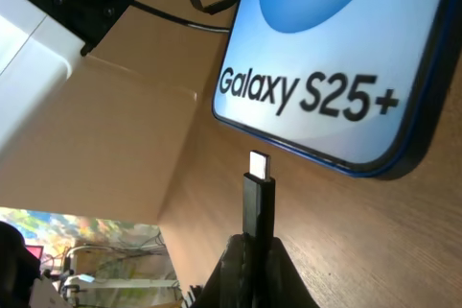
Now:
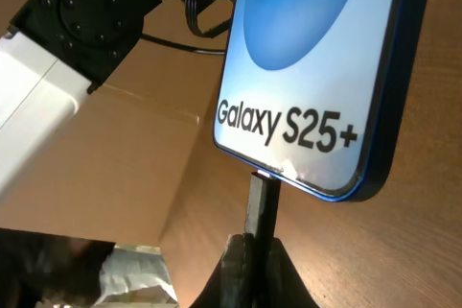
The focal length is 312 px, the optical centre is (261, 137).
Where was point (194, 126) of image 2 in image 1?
[191, 102]
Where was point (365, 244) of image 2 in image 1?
[373, 221]
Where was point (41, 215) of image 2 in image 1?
[37, 194]
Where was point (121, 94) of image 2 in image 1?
[115, 70]
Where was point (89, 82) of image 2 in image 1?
[82, 43]
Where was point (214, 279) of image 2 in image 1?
on the gripper
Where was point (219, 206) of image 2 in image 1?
[219, 185]
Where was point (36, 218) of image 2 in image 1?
[32, 197]
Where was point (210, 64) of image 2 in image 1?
[209, 43]
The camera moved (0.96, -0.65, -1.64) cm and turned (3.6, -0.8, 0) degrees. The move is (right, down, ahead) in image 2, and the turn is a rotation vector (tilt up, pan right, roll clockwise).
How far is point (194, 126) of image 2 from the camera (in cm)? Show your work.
In image 1: (191, 102)
Lens distortion: small
With the camera's turn undone = (191, 102) rotated by (-3.6, 0.8, 0) degrees = (196, 122)
Shift in y = 122 - 126 = -4 px, too small to triangulate
Depth by eye ≈ 87.5 cm
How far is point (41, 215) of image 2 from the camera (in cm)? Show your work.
In image 1: (37, 194)
Lens distortion: small
With the camera's turn undone = (37, 194) rotated by (-3.6, 0.8, 0) degrees = (41, 214)
Shift in y = 214 - 215 = -1 px, too small to triangulate
Depth by eye ≈ 76.2 cm
